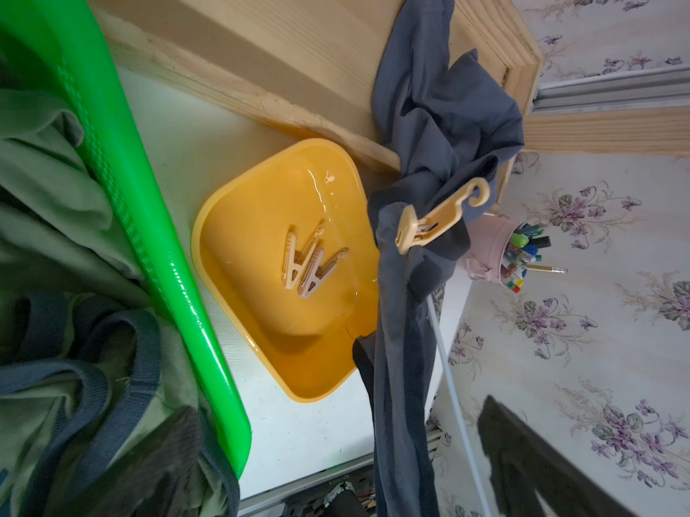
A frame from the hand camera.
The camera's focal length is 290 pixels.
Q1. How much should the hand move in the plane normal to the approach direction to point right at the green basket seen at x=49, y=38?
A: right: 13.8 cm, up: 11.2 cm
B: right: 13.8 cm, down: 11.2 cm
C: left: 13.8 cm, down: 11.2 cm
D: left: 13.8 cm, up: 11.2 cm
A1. D: left: 13.8 cm, up: 11.2 cm

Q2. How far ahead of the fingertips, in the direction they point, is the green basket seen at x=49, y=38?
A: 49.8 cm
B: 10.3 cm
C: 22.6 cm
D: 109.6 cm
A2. B: 10.3 cm

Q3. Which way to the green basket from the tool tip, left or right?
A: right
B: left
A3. B: left

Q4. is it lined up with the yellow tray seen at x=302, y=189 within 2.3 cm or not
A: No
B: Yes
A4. A: No

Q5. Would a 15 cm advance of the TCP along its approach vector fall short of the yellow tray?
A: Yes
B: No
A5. A: Yes

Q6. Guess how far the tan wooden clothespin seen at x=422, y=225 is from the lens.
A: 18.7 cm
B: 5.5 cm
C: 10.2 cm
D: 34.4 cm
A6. A: 18.7 cm

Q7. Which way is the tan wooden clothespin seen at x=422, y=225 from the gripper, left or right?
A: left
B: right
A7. B: right

